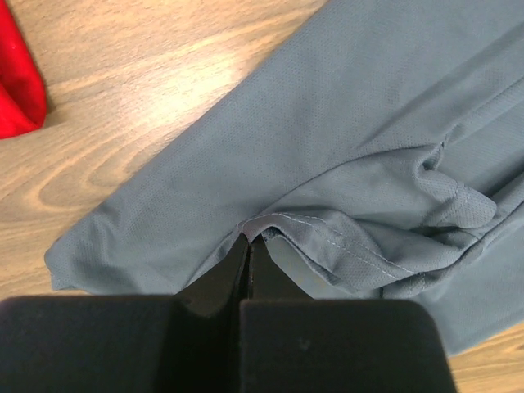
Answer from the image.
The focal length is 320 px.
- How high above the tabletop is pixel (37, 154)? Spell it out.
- zero centimetres
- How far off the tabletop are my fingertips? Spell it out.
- four centimetres
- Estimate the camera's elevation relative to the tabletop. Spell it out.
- seventeen centimetres
